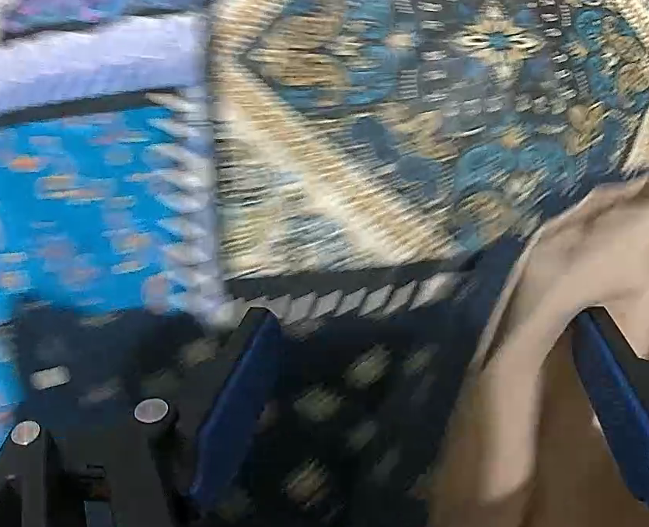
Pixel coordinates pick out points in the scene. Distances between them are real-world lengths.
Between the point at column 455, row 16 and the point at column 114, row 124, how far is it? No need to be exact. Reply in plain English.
As the crow flies, the point at column 114, row 124 to the point at column 455, row 16 is 152 millimeters.
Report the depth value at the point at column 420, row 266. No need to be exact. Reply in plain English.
From the viewpoint of this photo, the point at column 420, row 266 is 177 millimeters away.
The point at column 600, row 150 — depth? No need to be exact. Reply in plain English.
The point at column 600, row 150 lies at roughly 178 millimeters from the camera.
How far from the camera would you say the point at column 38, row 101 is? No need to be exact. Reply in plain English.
From the lens, the point at column 38, row 101 is about 182 millimeters away.
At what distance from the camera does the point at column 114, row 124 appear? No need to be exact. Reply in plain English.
Seen from the camera, the point at column 114, row 124 lies at a depth of 183 millimeters.
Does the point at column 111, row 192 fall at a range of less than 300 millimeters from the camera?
yes
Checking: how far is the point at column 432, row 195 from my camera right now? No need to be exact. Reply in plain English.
The depth at the point at column 432, row 195 is 178 millimeters.
